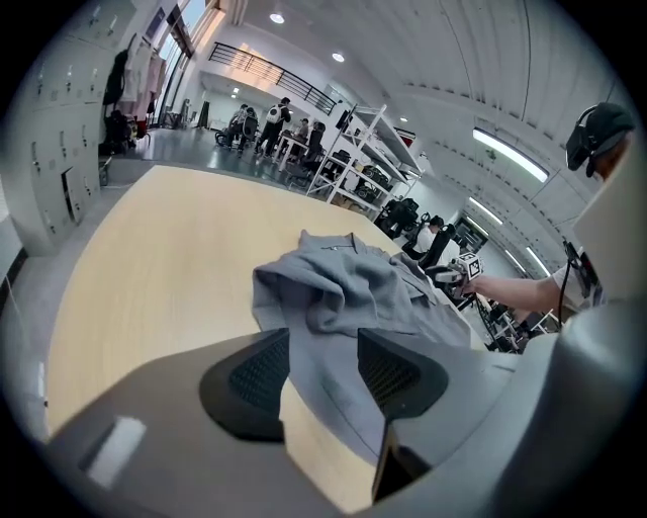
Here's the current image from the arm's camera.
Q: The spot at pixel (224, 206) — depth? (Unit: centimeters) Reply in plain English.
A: Seen from the camera, the spot at pixel (224, 206) lies at a depth of 29.8 cm.
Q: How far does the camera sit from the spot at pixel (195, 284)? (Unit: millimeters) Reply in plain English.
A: From the lens, the spot at pixel (195, 284) is about 150 mm away.
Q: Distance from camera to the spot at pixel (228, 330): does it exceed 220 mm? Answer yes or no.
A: no
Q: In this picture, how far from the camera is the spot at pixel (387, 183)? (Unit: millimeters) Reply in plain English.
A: From the viewpoint of this photo, the spot at pixel (387, 183) is 2909 mm away.
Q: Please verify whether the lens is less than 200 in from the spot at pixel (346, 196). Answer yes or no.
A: yes
